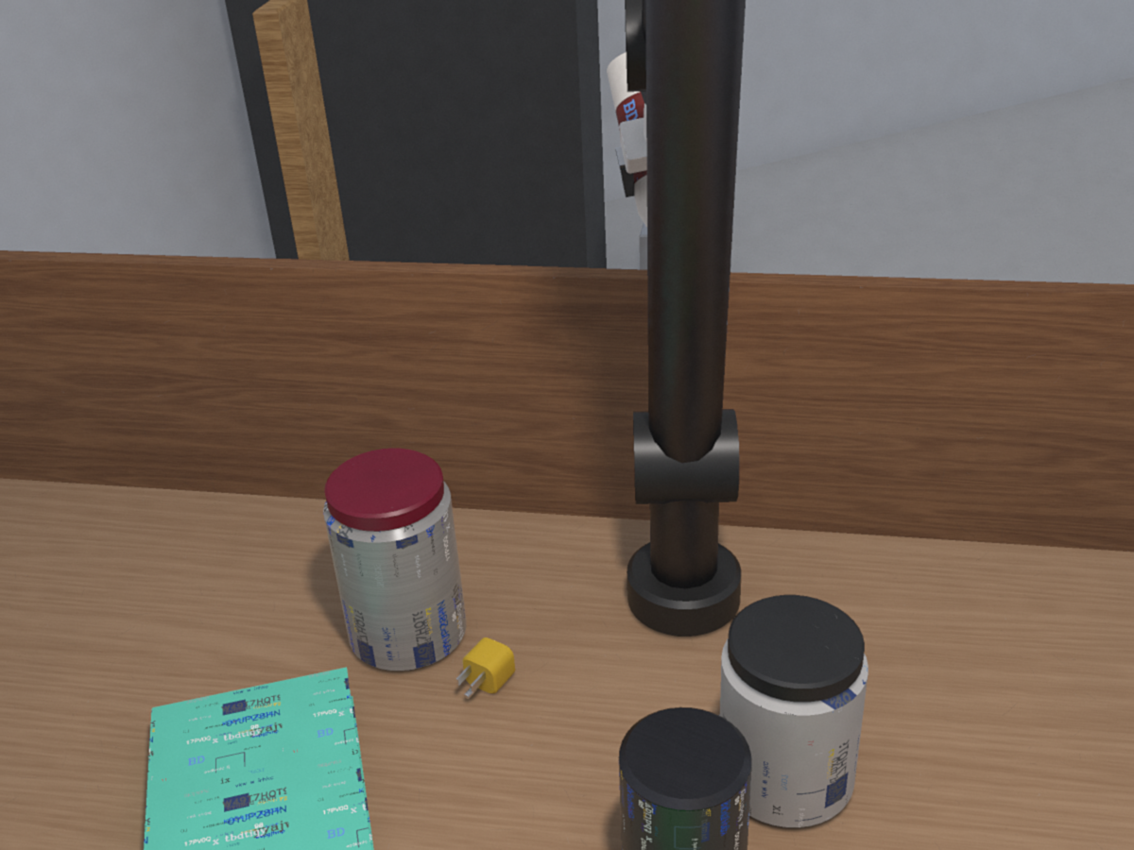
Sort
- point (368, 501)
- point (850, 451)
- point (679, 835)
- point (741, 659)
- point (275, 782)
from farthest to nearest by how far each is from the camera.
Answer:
1. point (850, 451)
2. point (368, 501)
3. point (275, 782)
4. point (741, 659)
5. point (679, 835)

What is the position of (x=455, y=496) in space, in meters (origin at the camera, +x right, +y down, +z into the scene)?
(-0.118, 0.075, 1.264)

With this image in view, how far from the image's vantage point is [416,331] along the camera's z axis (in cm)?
116.0

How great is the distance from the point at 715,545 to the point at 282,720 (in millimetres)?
332

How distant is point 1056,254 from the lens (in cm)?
328.2

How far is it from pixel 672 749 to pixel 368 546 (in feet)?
0.86

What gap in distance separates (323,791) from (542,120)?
2164 mm

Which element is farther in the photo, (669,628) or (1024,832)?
(669,628)

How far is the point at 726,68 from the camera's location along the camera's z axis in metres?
0.62

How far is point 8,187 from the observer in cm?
297.0

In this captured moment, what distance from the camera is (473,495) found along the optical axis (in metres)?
1.26

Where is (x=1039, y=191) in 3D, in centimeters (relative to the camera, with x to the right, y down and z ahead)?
(143.3, -70.8, 364.5)

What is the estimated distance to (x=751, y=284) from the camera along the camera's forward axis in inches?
42.24

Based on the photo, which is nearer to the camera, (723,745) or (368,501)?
(723,745)

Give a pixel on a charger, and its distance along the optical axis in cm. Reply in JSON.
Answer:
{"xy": [487, 667], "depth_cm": 84.9}

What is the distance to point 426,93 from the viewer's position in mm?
2729

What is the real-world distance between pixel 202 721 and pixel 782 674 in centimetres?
39.5

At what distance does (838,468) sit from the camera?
3.820 feet
